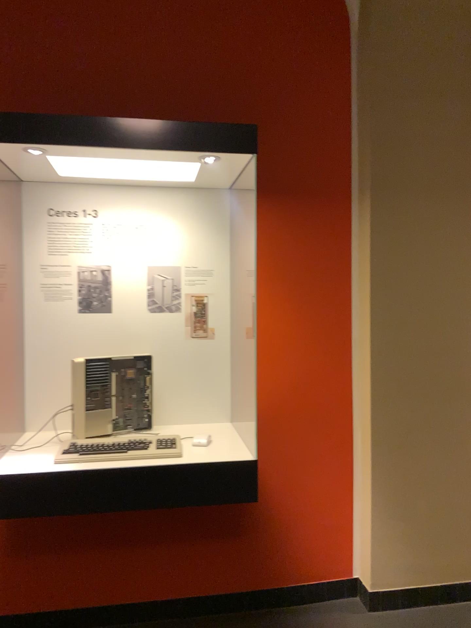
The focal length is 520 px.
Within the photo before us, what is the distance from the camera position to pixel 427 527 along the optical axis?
8.17 ft

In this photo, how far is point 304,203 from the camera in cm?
251

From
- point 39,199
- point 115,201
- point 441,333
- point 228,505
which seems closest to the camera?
point 115,201

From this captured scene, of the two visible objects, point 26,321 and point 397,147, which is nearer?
point 26,321

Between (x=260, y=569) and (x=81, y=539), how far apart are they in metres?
0.84

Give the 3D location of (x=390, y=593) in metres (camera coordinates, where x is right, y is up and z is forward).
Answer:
(0.74, -1.36, 2.49)

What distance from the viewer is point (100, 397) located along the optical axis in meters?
1.88

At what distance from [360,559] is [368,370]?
92 centimetres

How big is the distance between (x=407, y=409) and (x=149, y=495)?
131cm

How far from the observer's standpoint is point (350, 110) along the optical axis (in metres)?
2.55

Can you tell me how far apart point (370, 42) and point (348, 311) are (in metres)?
1.28

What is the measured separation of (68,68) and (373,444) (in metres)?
2.18

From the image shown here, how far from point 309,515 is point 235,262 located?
1384 mm

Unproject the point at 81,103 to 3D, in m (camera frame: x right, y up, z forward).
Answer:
(-0.68, 0.90, 2.31)

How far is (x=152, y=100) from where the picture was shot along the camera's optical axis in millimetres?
2361

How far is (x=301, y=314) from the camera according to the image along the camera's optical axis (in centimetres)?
250

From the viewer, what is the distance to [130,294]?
5.84 feet

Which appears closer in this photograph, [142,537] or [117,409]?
[117,409]

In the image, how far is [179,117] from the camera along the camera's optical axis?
7.73 ft

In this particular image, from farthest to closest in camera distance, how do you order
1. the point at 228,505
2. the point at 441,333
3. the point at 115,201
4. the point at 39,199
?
1. the point at 441,333
2. the point at 228,505
3. the point at 39,199
4. the point at 115,201

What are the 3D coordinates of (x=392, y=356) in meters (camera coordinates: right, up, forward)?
(0.74, -0.23, 2.45)

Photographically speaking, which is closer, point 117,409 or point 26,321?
point 117,409

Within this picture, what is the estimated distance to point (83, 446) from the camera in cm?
193
